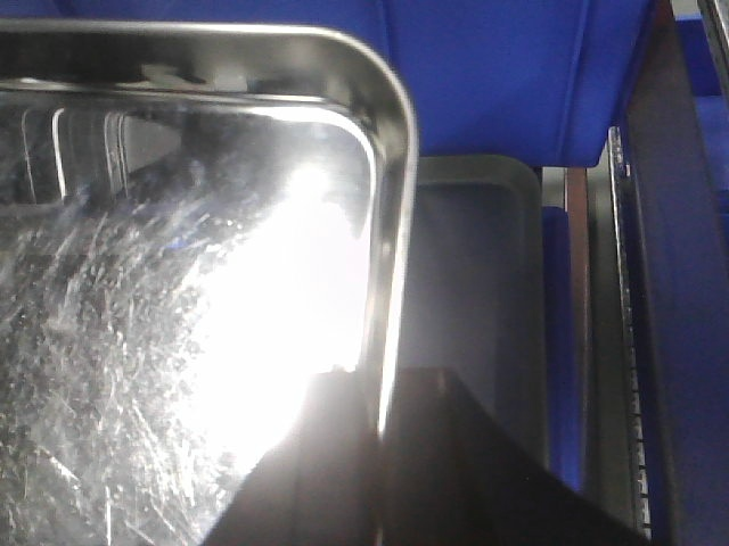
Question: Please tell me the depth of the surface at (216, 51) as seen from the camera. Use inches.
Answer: I'd estimate 7.4 inches.

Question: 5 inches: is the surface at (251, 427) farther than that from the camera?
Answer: Yes

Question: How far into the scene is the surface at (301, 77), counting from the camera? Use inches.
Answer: Maybe 7.5 inches.

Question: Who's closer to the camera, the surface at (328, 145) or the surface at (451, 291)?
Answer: I'd say the surface at (328, 145).

